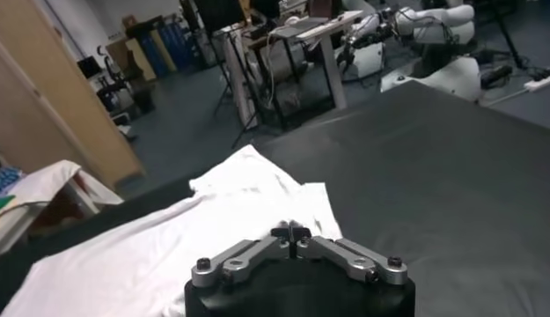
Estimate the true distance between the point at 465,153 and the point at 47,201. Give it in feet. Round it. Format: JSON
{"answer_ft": 4}

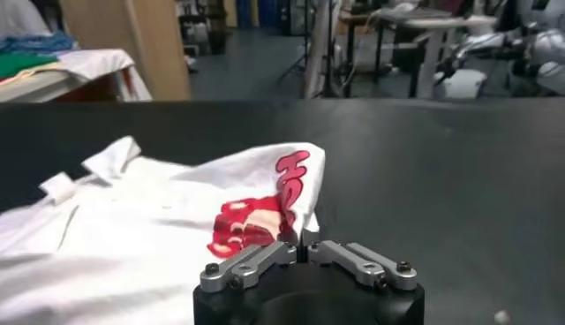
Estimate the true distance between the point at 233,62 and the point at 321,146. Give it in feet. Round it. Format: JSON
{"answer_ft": 14}

